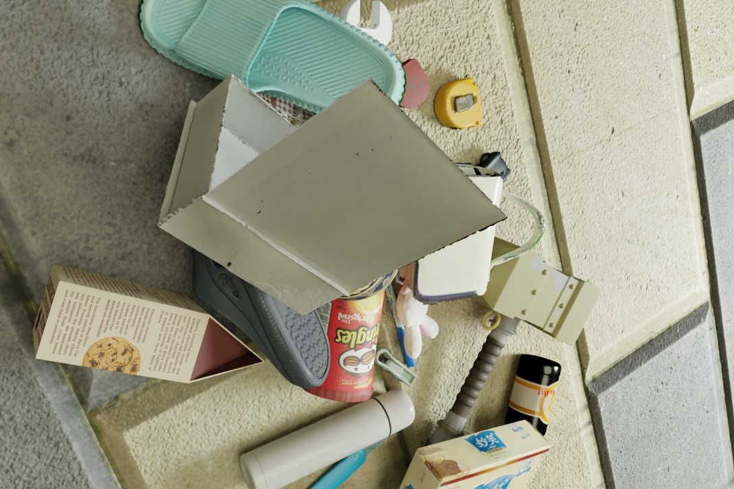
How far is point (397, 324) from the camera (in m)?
0.80
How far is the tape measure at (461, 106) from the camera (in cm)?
79.4
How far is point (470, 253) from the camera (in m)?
0.69
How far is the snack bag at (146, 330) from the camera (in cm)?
62.3
